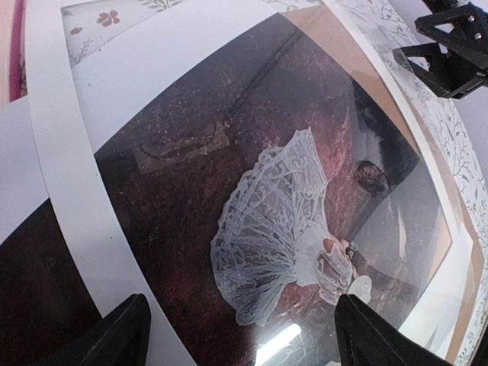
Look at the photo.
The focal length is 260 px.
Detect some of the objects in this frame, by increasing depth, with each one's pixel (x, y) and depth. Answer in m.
1. white paper strip: [101, 254]; 0.098 m
2. dark brown photo print: [264, 187]; 0.137 m
3. white paper strip: [436, 312]; 0.174 m

